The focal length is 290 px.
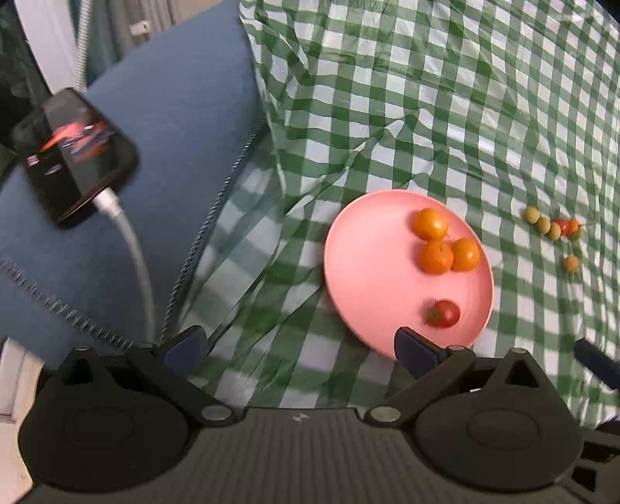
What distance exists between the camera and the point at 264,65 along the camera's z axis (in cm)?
28.8

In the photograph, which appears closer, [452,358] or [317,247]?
[452,358]

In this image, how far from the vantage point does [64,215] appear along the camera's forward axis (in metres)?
0.130

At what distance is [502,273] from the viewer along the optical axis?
0.305 metres

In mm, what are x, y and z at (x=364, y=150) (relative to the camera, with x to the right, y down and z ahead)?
(85, -148, 368)

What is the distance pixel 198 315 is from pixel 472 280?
289 millimetres

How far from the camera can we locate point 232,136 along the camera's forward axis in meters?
0.275

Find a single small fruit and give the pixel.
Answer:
(570, 264)

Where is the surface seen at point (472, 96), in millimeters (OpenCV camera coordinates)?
(299, -285, 383)

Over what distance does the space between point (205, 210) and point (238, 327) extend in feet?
0.380

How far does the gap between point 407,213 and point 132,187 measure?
286 millimetres

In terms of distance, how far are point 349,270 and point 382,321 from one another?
6.1cm

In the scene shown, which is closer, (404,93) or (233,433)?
(233,433)

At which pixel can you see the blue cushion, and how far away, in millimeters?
(167, 116), 198 millimeters

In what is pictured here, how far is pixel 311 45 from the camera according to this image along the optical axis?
367 millimetres

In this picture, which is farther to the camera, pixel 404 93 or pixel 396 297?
pixel 404 93

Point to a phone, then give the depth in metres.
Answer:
(74, 159), 0.143 metres

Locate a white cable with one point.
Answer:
(132, 248)

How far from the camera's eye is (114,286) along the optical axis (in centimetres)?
15.9

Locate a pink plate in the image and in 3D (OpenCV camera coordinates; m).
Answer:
(368, 271), at (0.068, 0.014, 0.292)

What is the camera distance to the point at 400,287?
28.8 cm

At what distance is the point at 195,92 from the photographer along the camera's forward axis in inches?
8.65
